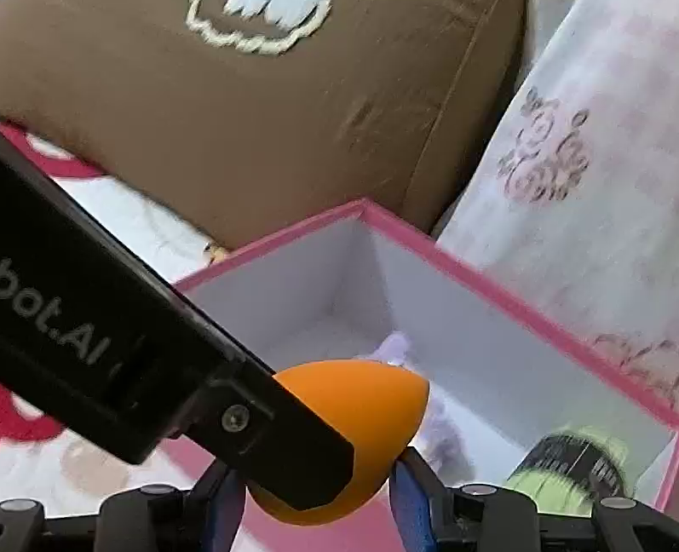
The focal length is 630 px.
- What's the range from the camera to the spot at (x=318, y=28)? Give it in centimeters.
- Roughly 46.7 centimeters.
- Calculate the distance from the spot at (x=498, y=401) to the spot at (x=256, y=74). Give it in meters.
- Roughly 0.319 meters.
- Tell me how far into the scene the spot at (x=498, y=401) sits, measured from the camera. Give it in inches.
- Roughly 17.8 inches.
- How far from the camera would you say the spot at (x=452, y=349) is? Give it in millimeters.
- Roughly 463 millimeters.
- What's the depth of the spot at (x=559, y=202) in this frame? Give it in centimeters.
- Roughly 39.7 centimeters.
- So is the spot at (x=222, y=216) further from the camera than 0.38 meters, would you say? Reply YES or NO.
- YES.
